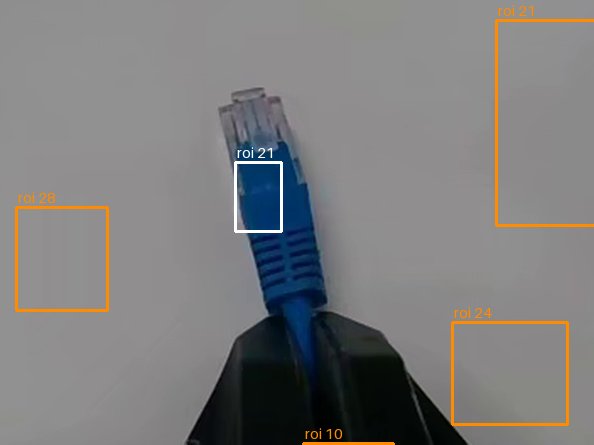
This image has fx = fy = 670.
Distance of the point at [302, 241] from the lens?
10.4 centimeters
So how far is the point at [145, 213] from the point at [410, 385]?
6.4 centimeters
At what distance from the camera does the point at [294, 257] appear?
10.3 centimeters
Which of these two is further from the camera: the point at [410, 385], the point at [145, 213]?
The point at [145, 213]
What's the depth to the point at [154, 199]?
12.1 centimeters
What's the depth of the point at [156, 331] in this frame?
10.7 centimeters
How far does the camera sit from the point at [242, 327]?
10.9 centimeters
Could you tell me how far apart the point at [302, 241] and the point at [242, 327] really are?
1.8 centimeters
